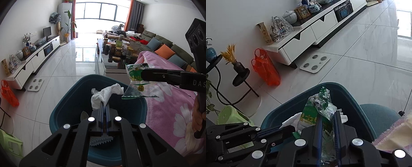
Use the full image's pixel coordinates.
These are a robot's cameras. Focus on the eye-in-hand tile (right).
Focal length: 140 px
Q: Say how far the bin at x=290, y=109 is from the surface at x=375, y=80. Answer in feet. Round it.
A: 3 feet.
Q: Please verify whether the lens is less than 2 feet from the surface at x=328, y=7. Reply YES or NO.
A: NO.
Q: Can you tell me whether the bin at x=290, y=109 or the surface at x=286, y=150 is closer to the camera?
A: The surface at x=286, y=150.
